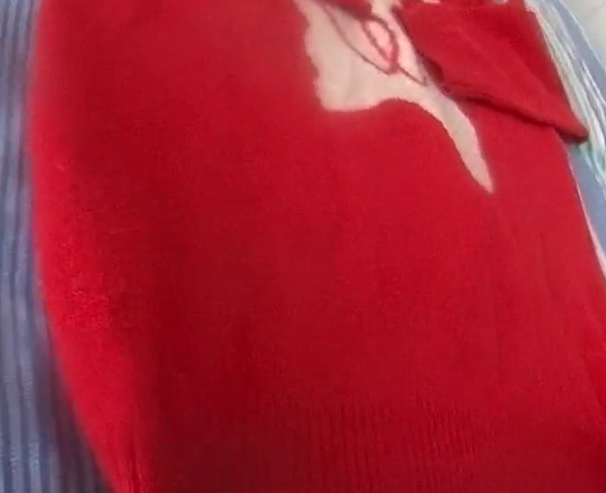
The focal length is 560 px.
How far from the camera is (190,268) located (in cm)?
15.6

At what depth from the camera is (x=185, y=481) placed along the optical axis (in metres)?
0.126

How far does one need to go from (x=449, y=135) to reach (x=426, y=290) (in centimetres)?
10.9

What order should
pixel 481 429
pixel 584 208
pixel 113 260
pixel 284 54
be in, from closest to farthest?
pixel 113 260 < pixel 481 429 < pixel 284 54 < pixel 584 208

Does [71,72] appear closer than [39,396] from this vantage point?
No

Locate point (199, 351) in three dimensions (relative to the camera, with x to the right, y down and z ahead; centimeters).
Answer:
(-2.8, 2.8, 14.5)

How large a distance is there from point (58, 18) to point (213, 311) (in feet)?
0.406

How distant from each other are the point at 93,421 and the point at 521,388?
0.184m

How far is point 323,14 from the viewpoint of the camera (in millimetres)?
275

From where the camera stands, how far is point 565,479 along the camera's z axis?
227mm

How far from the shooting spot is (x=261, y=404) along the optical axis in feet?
0.491

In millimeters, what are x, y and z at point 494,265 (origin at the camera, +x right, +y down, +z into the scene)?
(90, 5, 249)

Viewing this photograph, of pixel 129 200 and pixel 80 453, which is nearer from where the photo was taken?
pixel 80 453

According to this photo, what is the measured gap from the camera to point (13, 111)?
0.505 feet

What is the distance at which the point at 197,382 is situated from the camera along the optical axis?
140mm

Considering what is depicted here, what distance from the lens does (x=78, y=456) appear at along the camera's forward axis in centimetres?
11.8

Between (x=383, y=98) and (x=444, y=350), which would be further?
(x=383, y=98)

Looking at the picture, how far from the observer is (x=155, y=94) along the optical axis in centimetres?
18.4

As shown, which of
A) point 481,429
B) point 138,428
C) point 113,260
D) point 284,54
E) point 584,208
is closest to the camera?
point 138,428

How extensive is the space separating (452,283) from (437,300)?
0.014 metres

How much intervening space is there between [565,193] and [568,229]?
33 mm

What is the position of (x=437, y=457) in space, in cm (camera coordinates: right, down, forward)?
(5.0, 6.9, 18.1)

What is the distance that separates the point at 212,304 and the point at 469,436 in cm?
11.2
